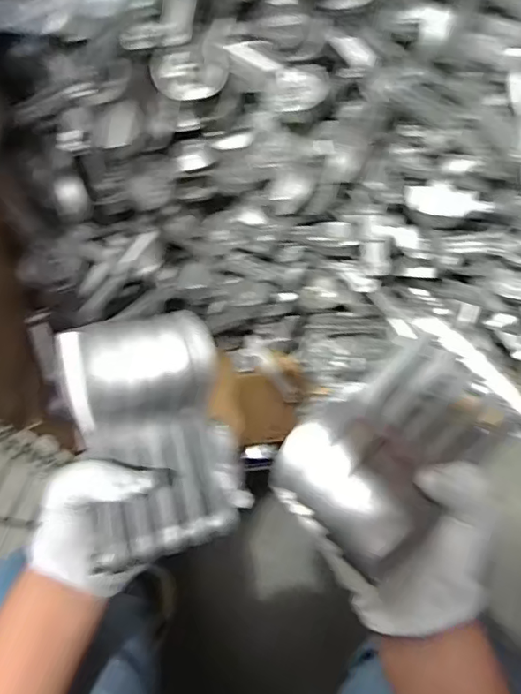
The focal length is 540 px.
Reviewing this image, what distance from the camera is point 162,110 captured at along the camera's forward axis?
612 millimetres

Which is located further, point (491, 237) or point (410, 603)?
point (491, 237)

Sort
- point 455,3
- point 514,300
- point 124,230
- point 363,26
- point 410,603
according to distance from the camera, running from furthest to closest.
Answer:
point 124,230, point 514,300, point 363,26, point 455,3, point 410,603

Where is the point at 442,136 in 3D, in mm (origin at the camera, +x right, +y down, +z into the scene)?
(161, -185, 473)

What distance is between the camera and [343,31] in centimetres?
52.2

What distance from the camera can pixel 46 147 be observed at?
24.31 inches

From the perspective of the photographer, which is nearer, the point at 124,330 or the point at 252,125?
the point at 124,330

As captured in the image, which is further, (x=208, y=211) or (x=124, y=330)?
(x=208, y=211)

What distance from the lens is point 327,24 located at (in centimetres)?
51.8

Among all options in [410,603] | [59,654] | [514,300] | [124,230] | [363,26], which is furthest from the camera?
[124,230]

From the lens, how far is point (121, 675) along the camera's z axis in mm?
386

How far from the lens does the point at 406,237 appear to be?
1.942ft

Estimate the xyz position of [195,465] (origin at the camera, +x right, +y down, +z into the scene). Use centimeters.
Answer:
(-4.0, 7.4, 33.3)

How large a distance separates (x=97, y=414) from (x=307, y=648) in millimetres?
611

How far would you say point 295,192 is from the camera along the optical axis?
570 millimetres

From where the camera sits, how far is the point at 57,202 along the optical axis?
0.580m

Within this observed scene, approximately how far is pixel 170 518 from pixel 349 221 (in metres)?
0.403

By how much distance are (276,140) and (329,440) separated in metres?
0.431

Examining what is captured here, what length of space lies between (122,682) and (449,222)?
0.475 m

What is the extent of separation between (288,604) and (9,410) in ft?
1.574

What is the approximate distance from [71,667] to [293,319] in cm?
44.3

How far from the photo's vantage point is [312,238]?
24.23 inches

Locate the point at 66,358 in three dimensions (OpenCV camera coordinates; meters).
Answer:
(-0.107, 0.007, 0.296)
